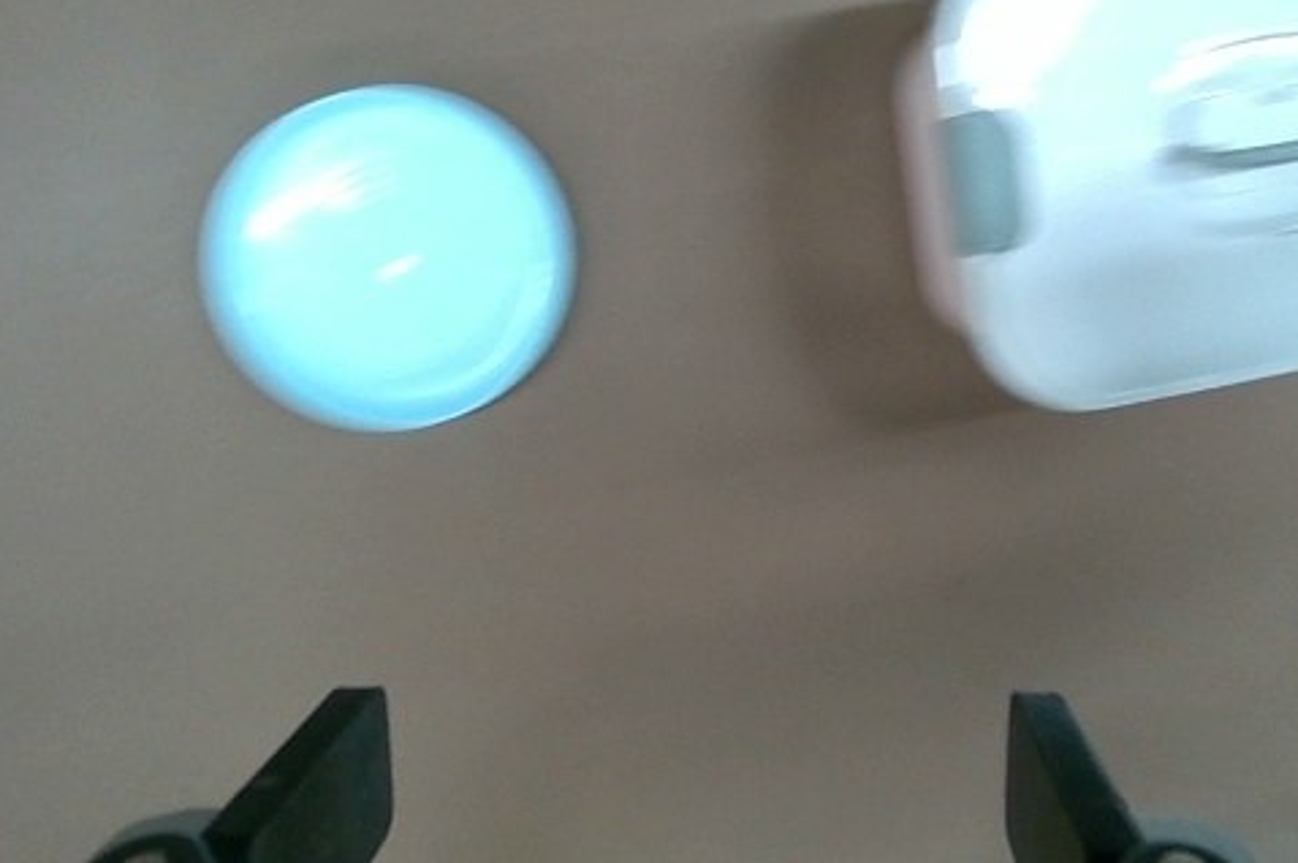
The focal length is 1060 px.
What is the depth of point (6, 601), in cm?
57.1
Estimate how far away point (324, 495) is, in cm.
59.7
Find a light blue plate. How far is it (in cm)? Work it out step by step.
Location: (389, 232)
Edges: (211, 311), (562, 206)
Span in pixels = √((562 − 211)² + (311 − 206)²) = 366 px
True span ≈ 19.6 cm
Distance = focal length × true span ÷ span in pixels = 1060 × 19.6 ÷ 366 = 56.8 cm
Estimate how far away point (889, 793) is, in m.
0.69
